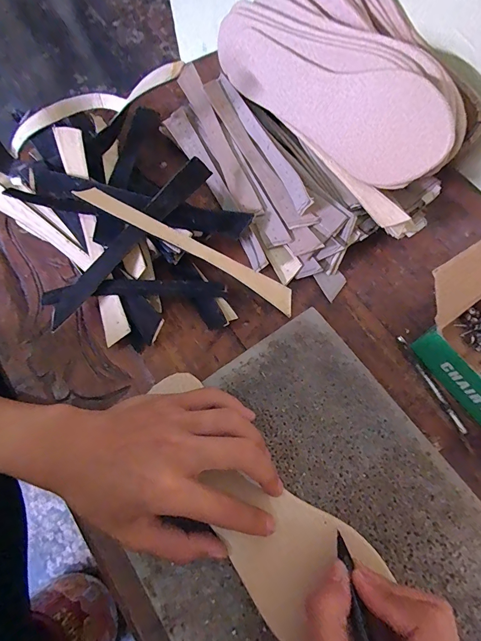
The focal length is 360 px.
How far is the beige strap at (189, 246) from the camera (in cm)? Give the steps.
Opposite edges: (88, 189), (291, 303)
True size across the view ≈ 18.9 cm
Size in pixels = √((291 - 88)² + (303 - 189)²) = 233 px
Distance = focal length × true size / size in pixels = 360 × 18.9 / 233 = 29.2 cm
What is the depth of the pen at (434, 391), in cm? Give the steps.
Opposite edges: (397, 337), (473, 447)
True size across the view ≈ 10.6 cm
Size in pixels = √((473 - 397)² + (447 - 337)²) = 134 px
Distance = focal length × true size / size in pixels = 360 × 10.6 / 134 = 28.5 cm
